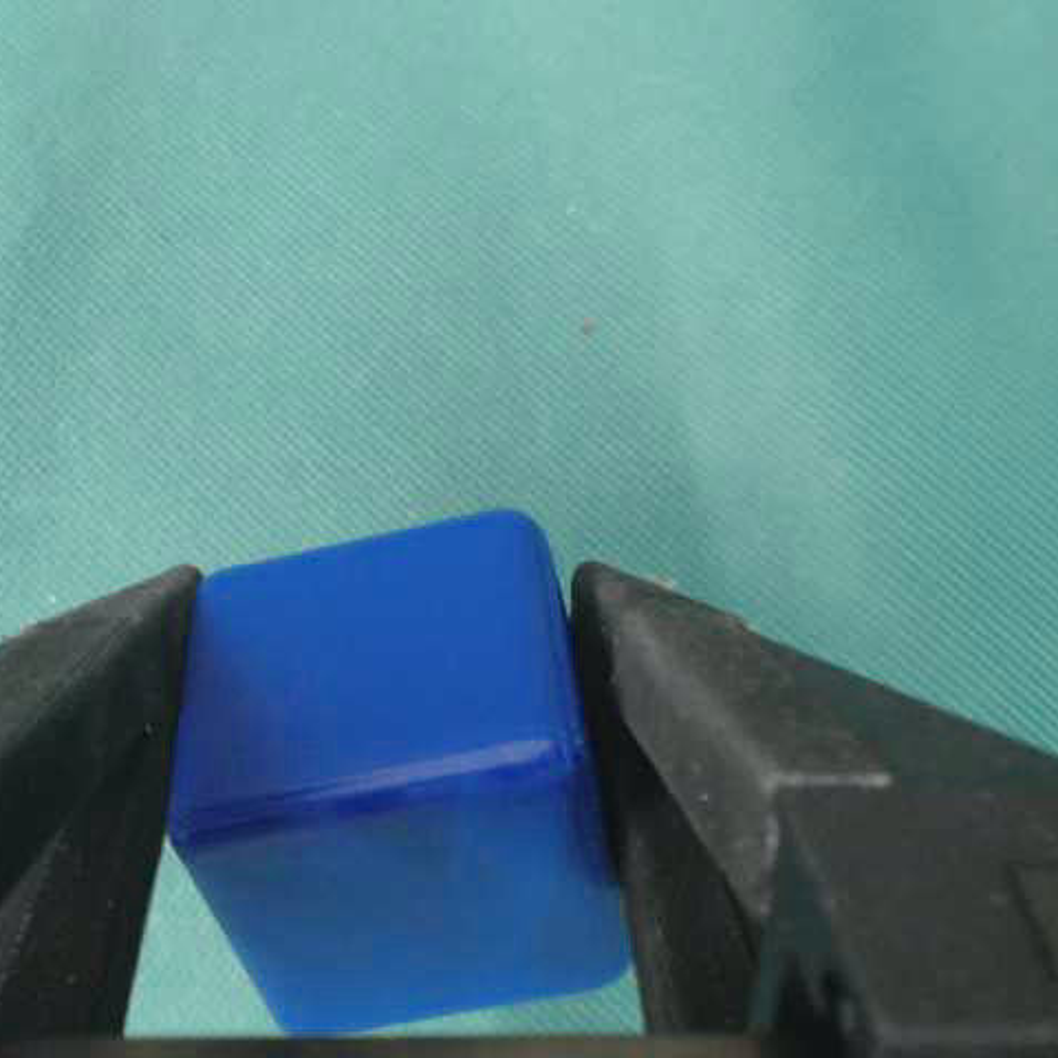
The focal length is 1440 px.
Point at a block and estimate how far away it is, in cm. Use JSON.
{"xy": [375, 759], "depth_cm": 12.9}
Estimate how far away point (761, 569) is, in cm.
20.6
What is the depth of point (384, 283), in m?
0.221
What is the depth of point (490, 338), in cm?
21.7
